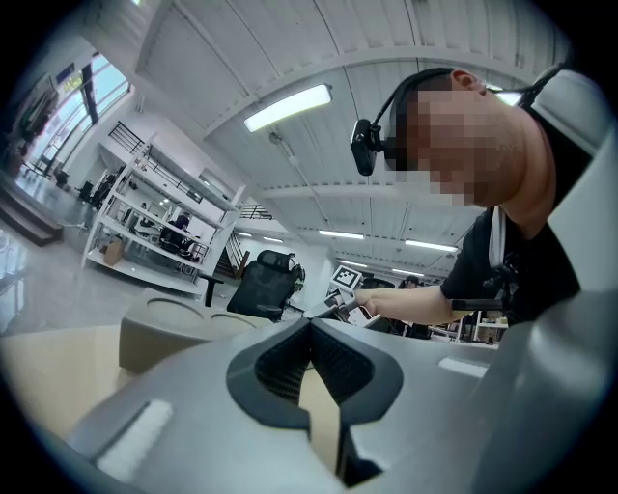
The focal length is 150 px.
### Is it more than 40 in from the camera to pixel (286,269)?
yes

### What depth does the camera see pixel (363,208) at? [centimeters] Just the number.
313.4

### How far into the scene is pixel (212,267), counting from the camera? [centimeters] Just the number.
267.8

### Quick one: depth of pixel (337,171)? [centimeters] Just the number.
239.0

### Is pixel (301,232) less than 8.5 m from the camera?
yes

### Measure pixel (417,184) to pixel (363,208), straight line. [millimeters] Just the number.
1295

